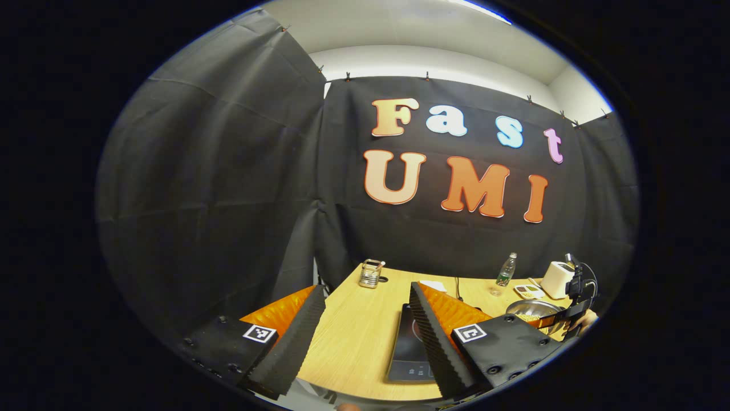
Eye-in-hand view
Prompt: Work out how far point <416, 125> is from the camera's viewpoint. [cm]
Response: 86.7 cm

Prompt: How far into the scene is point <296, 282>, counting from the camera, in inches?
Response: 32.6 in

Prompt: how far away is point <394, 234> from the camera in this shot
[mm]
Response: 940 mm

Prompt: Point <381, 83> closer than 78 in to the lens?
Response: yes

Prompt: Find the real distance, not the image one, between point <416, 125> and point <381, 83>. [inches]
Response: 16.6 in

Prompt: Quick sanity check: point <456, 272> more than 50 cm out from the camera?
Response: yes

